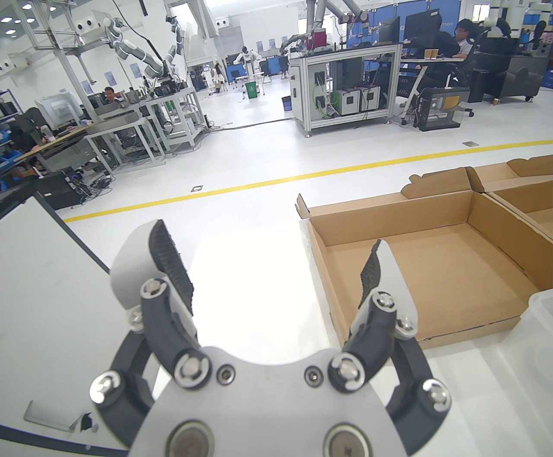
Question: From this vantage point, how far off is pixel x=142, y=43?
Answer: 336.0 cm.

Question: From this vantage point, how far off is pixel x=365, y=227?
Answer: 39.1 cm.

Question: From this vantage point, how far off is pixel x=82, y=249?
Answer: 47.5 cm.

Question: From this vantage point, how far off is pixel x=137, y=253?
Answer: 8.6 cm.

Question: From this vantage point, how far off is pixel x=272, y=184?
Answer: 206.1 cm.

